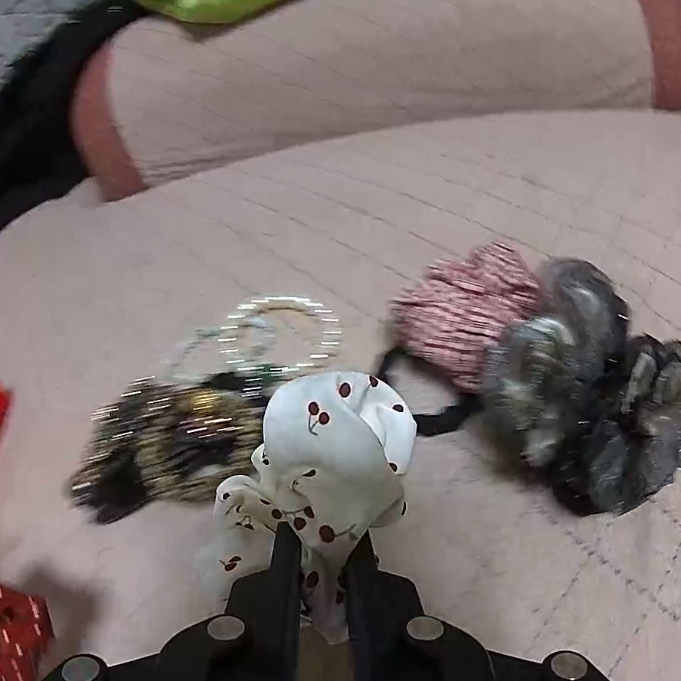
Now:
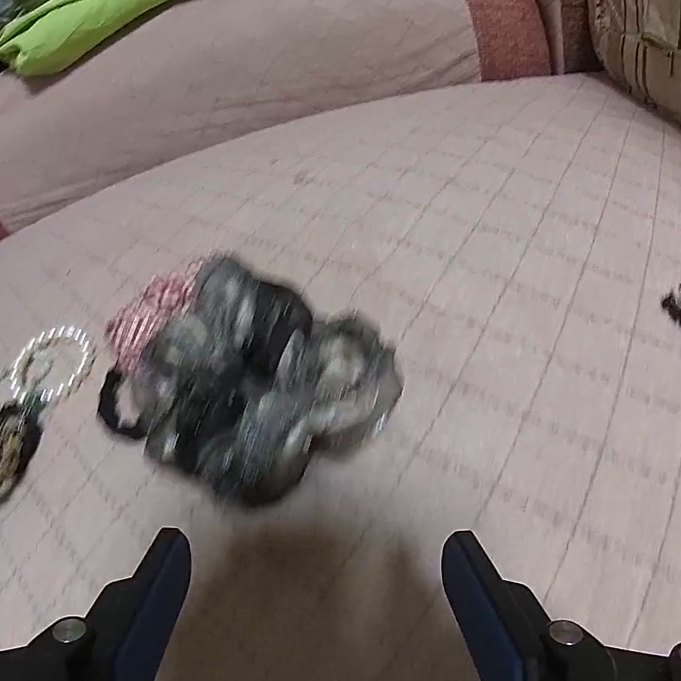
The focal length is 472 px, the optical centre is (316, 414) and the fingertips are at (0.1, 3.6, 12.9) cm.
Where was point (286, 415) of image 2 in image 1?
[673, 434]
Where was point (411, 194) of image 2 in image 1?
[651, 222]
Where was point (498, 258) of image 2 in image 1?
out of view
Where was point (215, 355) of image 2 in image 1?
[591, 364]
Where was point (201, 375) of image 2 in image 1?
[580, 384]
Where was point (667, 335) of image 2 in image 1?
out of view
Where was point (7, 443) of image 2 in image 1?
[244, 420]
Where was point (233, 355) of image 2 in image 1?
[603, 366]
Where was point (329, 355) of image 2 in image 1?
out of view
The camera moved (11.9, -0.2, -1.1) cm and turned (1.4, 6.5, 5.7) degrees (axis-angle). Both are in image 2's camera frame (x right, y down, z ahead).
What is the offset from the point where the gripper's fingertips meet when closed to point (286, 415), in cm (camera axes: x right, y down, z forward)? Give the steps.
In image 1: (673, 434)
Lens distortion: too large to triangulate
Depth ≈ 15.4 cm
Right of the camera = (x − centre x) × depth ÷ focal length = (286 − 316) × 15.4 ÷ 472 = -1.0 cm
Down from the camera = (y − centre y) × depth ÷ focal length = (415 − 414) × 15.4 ÷ 472 = 0.0 cm
Offset = (right, down, depth) − fingertips = (-1.0, 0.0, 15.4) − (0.1, 3.6, 12.9) = (-1.1, -3.6, 2.5) cm
Between the fingers? no
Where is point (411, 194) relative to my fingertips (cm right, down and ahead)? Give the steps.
In image 1: (651, 222)
Lens distortion: too large to triangulate
Depth ≈ 27.8 cm
Right of the camera ≈ 6.2 cm
Down from the camera ≈ -14.3 cm
Offset = (right, down, depth) − fingertips = (6.2, -14.3, 27.8) − (0.1, 3.6, 12.9) = (6.1, -17.9, 14.9) cm
Between the fingers? no
